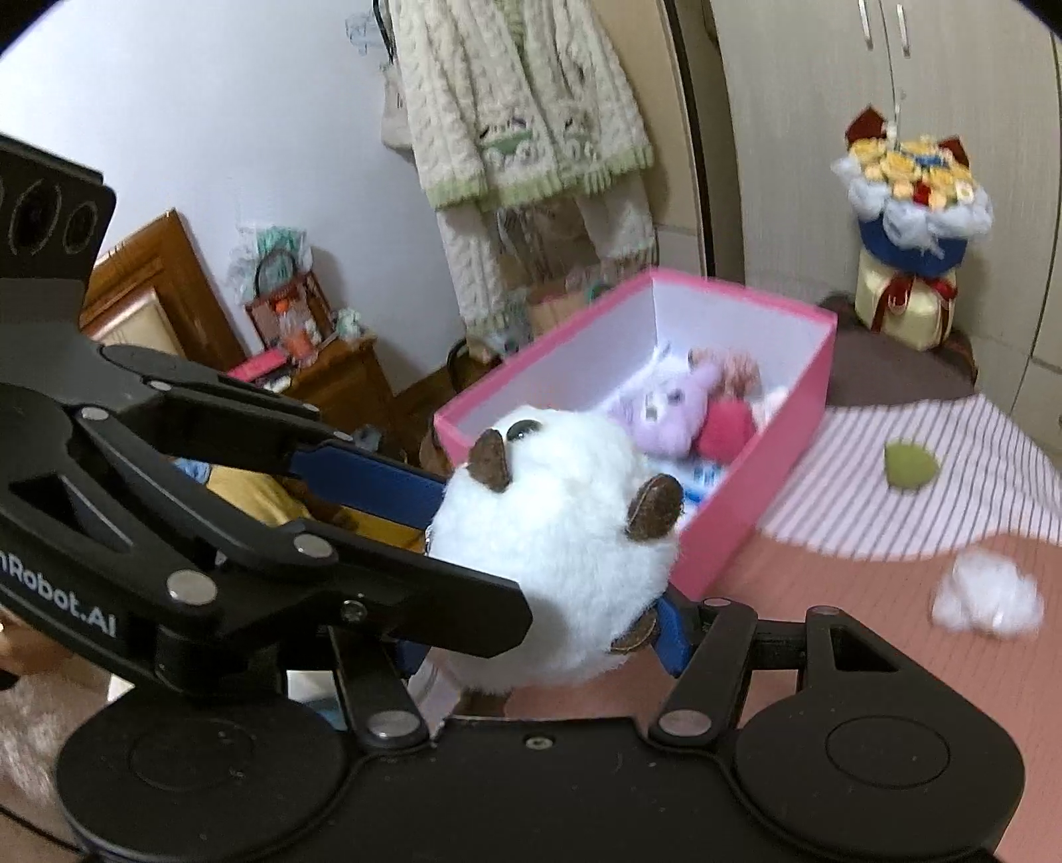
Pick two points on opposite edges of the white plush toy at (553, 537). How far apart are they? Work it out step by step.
Physical span: about 6.8 cm
Opposite edges: (539, 684), (566, 411)
Apparent span = sqrt((566 - 539)^2 + (684 - 411)^2) = 274 px
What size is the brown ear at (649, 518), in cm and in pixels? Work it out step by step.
Physical span: about 1.7 cm
Opposite edges: (635, 541), (675, 478)
Apparent span = sqrt((675 - 635)^2 + (541 - 478)^2) = 75 px
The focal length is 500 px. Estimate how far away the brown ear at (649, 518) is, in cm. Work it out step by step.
Distance = focal length * physical span / apparent span = 500 * 1.7 / 75 = 11.3 cm
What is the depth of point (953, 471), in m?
0.331
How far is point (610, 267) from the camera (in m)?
1.194
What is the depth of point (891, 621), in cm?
27.1
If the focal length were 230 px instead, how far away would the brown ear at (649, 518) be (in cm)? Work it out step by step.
Distance = focal length * physical span / apparent span = 230 * 1.7 / 75 = 5.2 cm
